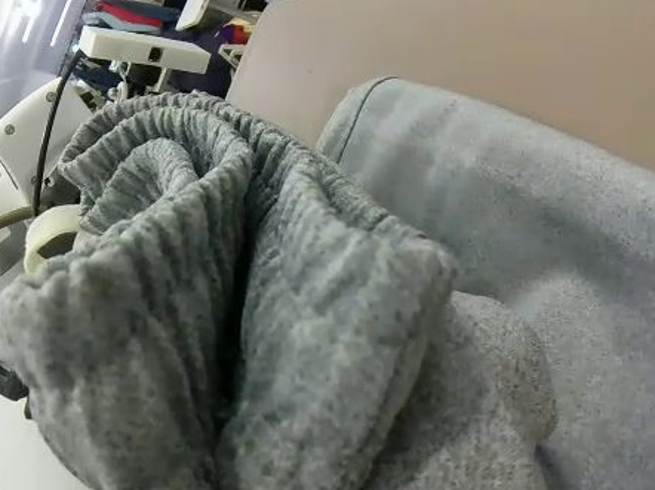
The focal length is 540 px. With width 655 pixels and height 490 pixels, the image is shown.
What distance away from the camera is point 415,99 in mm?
250

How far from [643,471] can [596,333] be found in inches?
1.65

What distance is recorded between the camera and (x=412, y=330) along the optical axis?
84mm

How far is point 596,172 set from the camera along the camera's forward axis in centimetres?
15.3

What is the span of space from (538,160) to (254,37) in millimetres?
525

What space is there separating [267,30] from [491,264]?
0.479 m

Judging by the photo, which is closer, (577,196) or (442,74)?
(577,196)

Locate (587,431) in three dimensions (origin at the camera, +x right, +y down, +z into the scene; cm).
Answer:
(7.2, 5.1, 13.1)

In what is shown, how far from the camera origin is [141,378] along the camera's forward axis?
84 mm

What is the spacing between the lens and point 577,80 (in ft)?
0.553

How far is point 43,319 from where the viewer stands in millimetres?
78

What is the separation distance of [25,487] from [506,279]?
325.1cm

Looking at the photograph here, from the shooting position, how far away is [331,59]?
0.374 m

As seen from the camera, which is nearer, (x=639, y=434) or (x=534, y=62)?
(x=639, y=434)

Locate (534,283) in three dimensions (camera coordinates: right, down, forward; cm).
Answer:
(6.7, 1.2, 16.5)

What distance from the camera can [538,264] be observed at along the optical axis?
0.544 ft

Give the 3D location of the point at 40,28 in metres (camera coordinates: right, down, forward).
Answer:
(-3.440, -2.677, 5.537)

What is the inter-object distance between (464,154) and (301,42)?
0.937 feet

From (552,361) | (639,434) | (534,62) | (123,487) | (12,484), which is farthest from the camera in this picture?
(12,484)

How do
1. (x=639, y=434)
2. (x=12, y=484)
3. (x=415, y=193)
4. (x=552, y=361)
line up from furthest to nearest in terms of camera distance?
(x=12, y=484) → (x=415, y=193) → (x=552, y=361) → (x=639, y=434)

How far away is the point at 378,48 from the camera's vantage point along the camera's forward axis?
0.311 metres

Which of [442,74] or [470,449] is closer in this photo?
[470,449]

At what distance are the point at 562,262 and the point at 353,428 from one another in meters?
0.106
